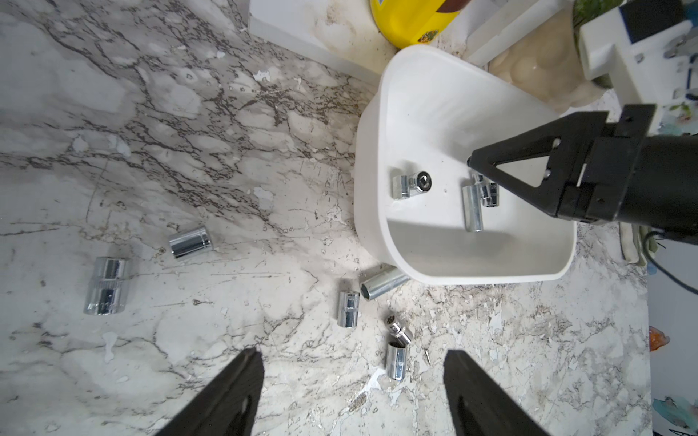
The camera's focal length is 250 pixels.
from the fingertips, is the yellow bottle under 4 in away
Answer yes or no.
no
